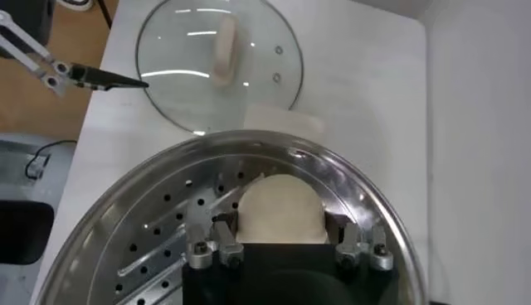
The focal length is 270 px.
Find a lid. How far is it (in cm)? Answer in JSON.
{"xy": [202, 35], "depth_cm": 46.8}
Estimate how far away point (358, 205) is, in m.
0.260
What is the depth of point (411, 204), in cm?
48.2
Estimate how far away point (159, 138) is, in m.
0.422
